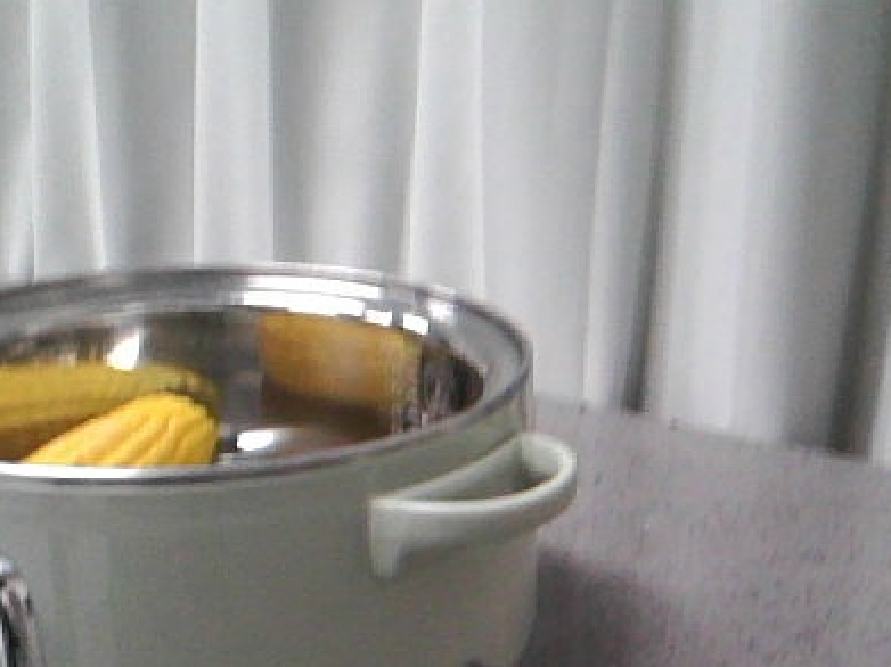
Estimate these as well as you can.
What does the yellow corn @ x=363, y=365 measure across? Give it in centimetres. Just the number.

3.7

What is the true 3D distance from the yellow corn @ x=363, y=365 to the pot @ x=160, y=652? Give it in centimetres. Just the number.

21.0

